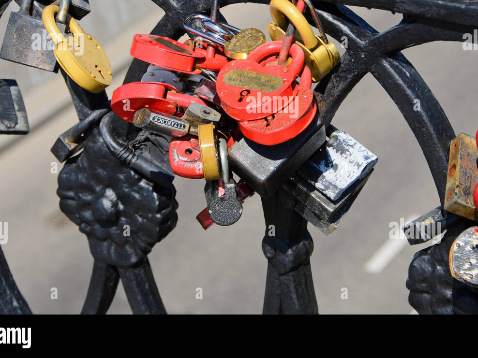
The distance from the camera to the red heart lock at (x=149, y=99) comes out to 42 inches.
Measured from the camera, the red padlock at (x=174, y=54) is 41 inches away.
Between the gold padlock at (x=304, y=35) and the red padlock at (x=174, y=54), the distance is 5 inches.
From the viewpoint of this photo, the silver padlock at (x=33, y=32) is 45 inches away.
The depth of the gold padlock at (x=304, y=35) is 40 inches.
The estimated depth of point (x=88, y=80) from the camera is 43 inches.
